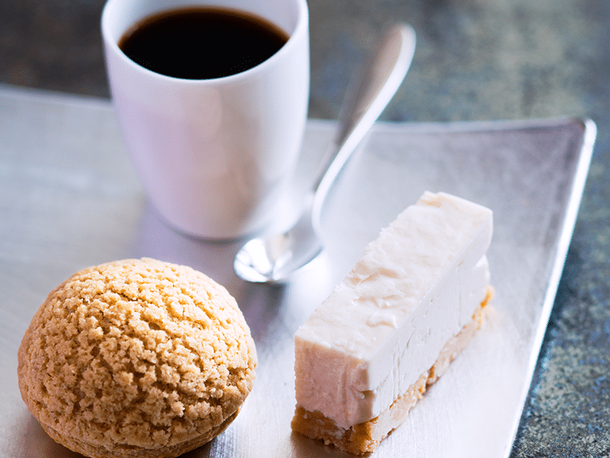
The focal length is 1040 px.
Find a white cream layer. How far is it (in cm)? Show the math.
Pixel: (395, 311)
Opposite edges: (315, 409), (477, 205)
Size in the image = √((477 - 315)² + (409 - 205)²) = 260 px
True size ≈ 6.5 cm
Depth = focal length × true size / size in the image = 1040 × 6.5 / 260 = 26.0 cm
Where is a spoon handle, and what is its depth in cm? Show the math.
Pixel: (366, 103)
Opposite edges: (313, 217), (409, 25)
Size in the image = √((409 - 313)² + (217 - 25)²) = 215 px
True size ≈ 7.0 cm
Depth = focal length × true size / size in the image = 1040 × 7.0 / 215 = 33.9 cm
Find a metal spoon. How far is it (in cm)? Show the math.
Pixel: (348, 138)
Opposite edges: (263, 280), (409, 26)
Size in the image = √((409 - 263)² + (280 - 26)²) = 293 px
True size ≈ 9.3 cm
Depth = focal length × true size / size in the image = 1040 × 9.3 / 293 = 33.0 cm
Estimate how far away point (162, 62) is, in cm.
28.7
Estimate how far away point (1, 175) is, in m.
0.338
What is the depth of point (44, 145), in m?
0.349
